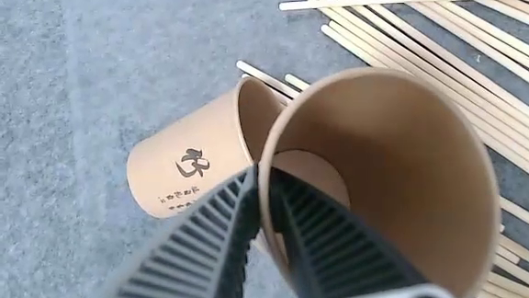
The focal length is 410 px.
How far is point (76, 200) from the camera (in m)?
0.315
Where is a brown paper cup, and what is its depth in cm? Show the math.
Pixel: (172, 167)
Opposite edges: (133, 195), (276, 99)
Size in pixels = √((276 - 133)² + (195 - 99)²) = 172 px
True size ≈ 10.4 cm
Depth = focal length · true size / size in pixels = 410 · 10.4 / 172 = 24.8 cm
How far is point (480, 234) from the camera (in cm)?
13.4
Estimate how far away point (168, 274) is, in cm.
8.6
